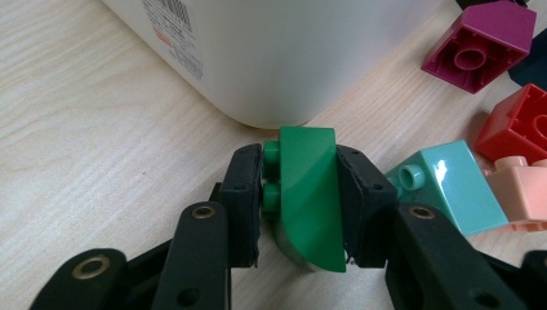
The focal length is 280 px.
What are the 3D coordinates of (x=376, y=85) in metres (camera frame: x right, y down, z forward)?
(0.054, -0.037, 0.147)

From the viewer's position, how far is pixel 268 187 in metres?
0.090

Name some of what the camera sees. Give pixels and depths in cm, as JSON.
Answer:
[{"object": "green brick", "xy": [308, 194], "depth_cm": 8.7}]

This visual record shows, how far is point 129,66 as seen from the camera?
139 mm

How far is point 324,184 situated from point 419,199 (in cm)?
4.1

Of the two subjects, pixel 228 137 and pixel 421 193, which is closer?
pixel 421 193

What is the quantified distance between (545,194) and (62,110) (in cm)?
19.6

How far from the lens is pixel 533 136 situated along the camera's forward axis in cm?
12.0

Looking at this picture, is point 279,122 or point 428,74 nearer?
point 279,122

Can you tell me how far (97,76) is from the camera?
0.136 metres

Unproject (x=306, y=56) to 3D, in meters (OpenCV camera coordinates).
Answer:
(0.009, -0.028, 0.078)

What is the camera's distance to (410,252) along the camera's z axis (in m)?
0.062

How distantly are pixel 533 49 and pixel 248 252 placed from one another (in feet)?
0.583

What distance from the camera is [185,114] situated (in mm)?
132

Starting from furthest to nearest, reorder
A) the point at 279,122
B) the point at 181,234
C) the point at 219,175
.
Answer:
1. the point at 219,175
2. the point at 279,122
3. the point at 181,234

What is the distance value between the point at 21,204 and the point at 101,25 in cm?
9.6

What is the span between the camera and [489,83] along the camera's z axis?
155 millimetres

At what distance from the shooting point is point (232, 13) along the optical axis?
6.6cm
